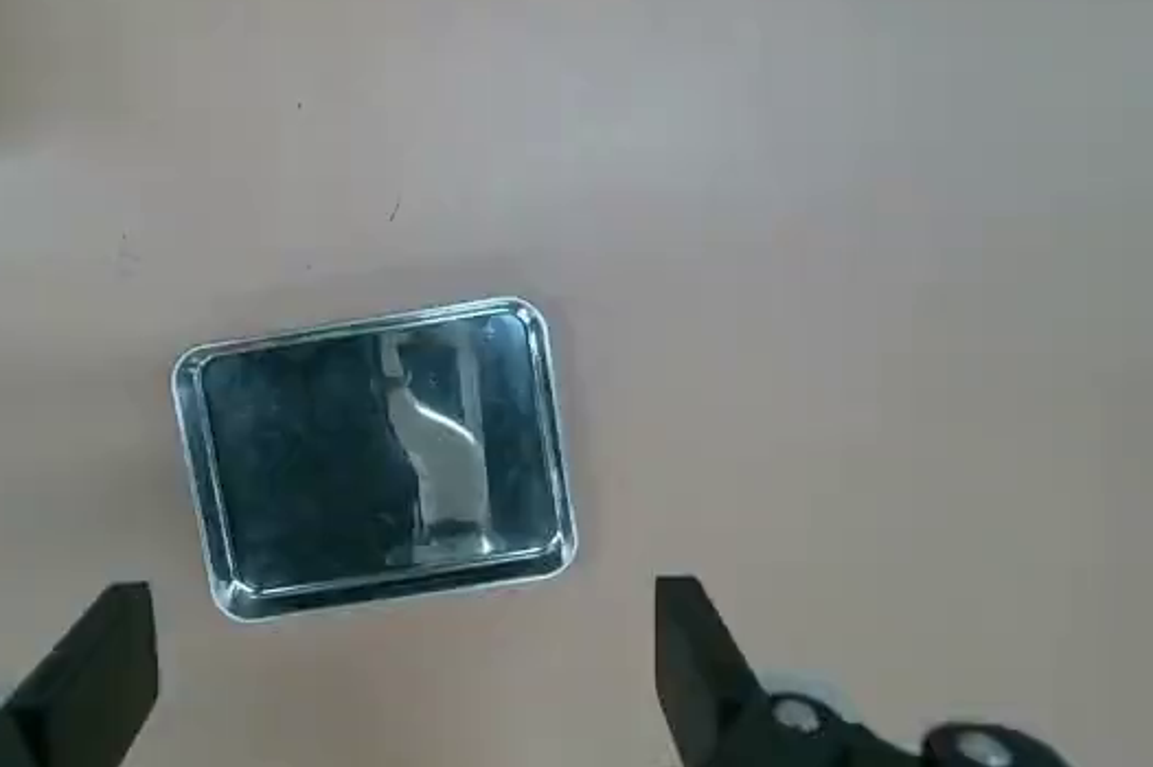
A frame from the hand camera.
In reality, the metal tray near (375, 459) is 0.27 meters wide.
